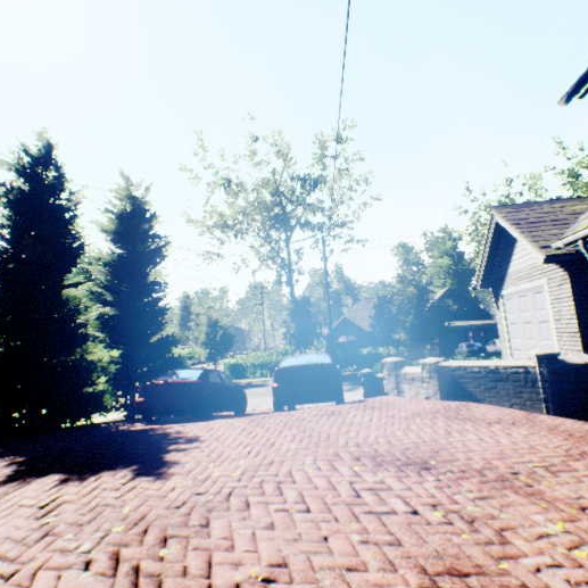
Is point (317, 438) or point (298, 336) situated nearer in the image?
point (317, 438)

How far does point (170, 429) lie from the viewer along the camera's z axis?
8.77 metres

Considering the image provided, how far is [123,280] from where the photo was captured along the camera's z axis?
18.7 m

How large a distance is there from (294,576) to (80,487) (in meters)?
3.55

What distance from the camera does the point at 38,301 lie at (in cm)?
1293

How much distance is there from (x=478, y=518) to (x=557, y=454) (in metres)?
2.19

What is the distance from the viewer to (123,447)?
270 inches

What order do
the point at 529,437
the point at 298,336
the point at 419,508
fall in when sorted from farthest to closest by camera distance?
the point at 298,336, the point at 529,437, the point at 419,508

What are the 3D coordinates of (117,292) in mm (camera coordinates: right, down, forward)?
(-8412, -85, 18275)

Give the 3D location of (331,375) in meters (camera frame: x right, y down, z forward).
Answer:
(1.02, 2.14, 9.59)

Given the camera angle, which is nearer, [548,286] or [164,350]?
[548,286]

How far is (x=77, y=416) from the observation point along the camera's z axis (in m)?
13.3

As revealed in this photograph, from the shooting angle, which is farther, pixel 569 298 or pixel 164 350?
pixel 164 350

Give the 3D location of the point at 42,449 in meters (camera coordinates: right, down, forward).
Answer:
(-4.94, 3.07, 7.74)

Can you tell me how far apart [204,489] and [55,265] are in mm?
11697

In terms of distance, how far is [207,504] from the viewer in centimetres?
398

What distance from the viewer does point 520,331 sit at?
12.2m

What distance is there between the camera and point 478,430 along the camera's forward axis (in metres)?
5.68

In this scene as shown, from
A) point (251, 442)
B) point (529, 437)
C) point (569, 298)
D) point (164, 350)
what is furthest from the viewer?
point (164, 350)

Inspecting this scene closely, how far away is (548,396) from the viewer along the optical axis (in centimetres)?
642

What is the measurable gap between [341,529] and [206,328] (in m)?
30.6

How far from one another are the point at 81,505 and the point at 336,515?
2918mm

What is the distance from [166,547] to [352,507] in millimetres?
1697
